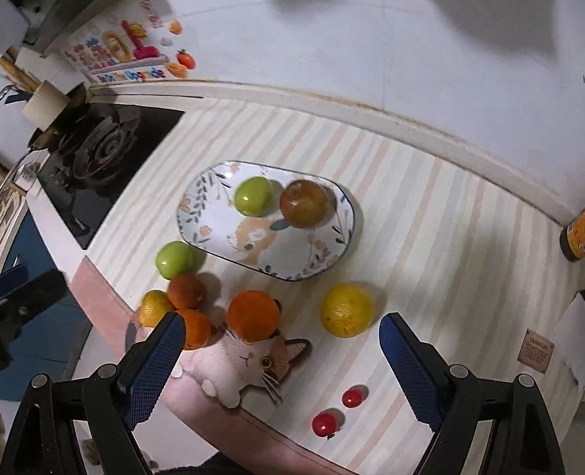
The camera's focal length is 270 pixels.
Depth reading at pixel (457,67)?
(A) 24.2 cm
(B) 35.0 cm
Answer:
(A)
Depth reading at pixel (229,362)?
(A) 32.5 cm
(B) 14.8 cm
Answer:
(A)
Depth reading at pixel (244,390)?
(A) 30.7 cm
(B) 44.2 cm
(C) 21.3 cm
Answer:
(A)
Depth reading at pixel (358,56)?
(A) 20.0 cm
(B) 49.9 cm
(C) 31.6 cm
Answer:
(C)
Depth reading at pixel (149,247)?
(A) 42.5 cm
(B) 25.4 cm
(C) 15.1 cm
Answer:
(A)
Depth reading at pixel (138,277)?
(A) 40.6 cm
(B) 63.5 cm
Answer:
(A)
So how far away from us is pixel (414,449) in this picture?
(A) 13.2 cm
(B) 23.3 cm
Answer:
(B)
